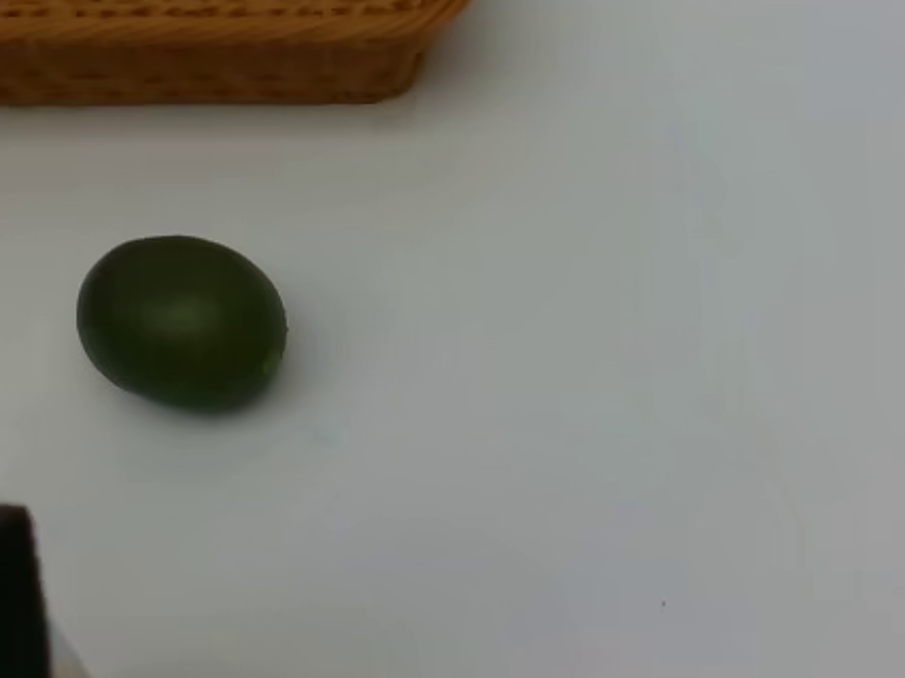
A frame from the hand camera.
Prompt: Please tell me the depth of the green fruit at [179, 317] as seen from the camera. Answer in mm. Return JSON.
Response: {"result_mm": 427}

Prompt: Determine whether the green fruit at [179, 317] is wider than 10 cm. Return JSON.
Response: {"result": false}

